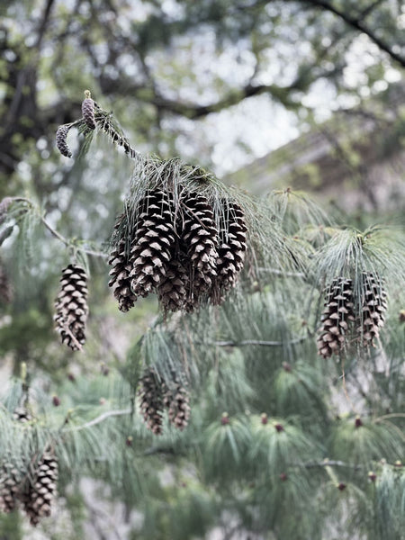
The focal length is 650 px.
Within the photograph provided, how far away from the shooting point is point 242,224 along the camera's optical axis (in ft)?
3.61

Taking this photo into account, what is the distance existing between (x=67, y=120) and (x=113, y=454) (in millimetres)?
2459

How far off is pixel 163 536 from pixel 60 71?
2.58m

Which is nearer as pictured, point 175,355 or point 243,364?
point 175,355

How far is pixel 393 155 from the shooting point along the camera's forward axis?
165 inches

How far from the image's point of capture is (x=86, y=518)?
307 cm

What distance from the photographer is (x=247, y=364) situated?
1.82m

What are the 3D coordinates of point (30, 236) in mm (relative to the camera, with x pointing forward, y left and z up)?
(1411, 372, 73)

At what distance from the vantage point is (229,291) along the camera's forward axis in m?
1.21

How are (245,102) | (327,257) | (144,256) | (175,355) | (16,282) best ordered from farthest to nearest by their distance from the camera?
(245,102)
(16,282)
(175,355)
(327,257)
(144,256)

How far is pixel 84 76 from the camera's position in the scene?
11.9 feet

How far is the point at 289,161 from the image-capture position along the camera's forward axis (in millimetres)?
4863

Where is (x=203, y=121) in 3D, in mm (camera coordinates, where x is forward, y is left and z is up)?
(4383, -9, 992)

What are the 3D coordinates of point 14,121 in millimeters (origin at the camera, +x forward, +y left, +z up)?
(3477, 997, 791)

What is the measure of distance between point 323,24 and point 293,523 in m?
2.63

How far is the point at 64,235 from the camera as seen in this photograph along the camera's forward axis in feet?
9.74

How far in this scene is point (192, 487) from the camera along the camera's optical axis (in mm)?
2875

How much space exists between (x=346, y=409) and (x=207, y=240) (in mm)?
1512

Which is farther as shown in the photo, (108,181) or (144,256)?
(108,181)

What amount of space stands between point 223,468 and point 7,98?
2719 millimetres

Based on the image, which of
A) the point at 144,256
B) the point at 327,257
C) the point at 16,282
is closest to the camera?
the point at 144,256

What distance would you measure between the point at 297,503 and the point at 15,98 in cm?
249

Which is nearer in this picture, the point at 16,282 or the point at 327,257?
the point at 327,257
